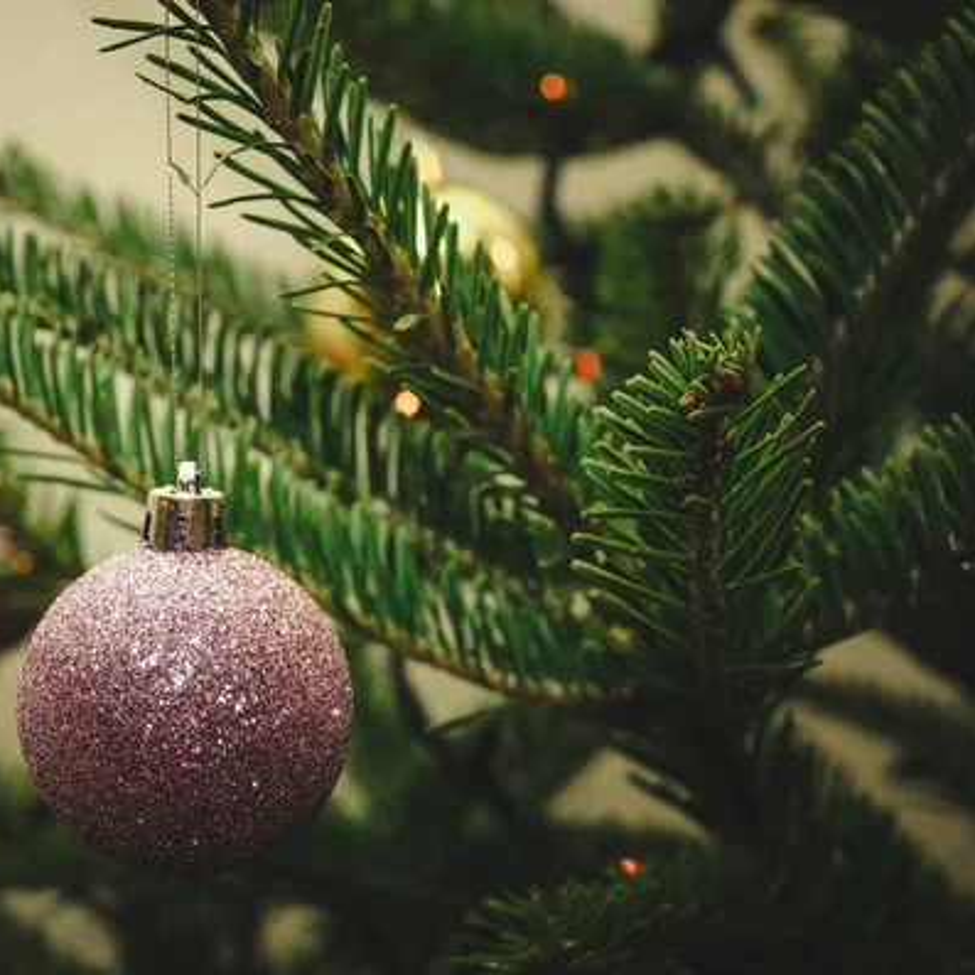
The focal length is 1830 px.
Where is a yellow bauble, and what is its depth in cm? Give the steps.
Location: (472, 229)
Edge pixels: (310, 340), (529, 232)
Size in pixels = sqrt((529 - 310)^2 + (340 - 232)^2) = 244 px
Actual size ≈ 6.2 cm
Distance = focal length * actual size / size in pixels = 1830 * 6.2 / 244 = 46.5 cm
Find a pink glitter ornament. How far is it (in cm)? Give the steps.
Location: (185, 701)
Edge pixels: (180, 873), (190, 465)
Size in pixels = sqrt((190 - 180)^2 + (873 - 465)^2) = 408 px
Actual size ≈ 6.7 cm
Distance = focal length * actual size / size in pixels = 1830 * 6.7 / 408 = 30.1 cm
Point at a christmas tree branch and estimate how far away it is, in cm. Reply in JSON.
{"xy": [273, 499], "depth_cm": 35.5}
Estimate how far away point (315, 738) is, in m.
0.307
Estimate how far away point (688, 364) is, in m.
0.269
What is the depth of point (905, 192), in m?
0.333
